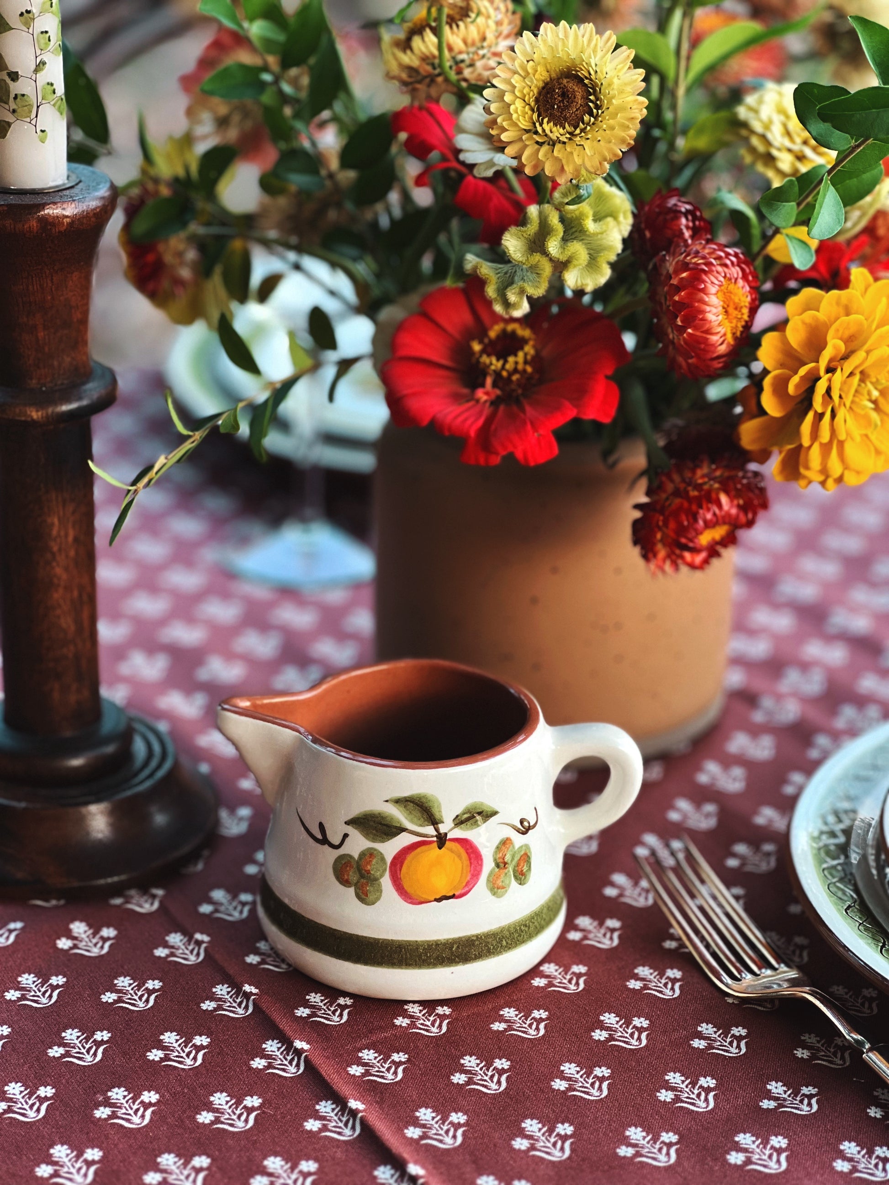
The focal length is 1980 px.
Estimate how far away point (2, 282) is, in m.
0.601
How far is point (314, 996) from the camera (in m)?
0.609
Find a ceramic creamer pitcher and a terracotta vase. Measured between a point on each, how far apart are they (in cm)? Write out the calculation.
Ceramic creamer pitcher: pixel (417, 826), depth ≈ 58.7 cm
Terracotta vase: pixel (547, 586), depth ≈ 70.6 cm
Gap in the image plane ≈ 8.4 cm
Depth gap = 70.6 - 58.7 = 11.9 cm
Straight-line distance = √(gap in the image plane² + depth gap²) = √(8.4² + 11.9²) = 14.6 cm
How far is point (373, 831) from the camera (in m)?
0.589
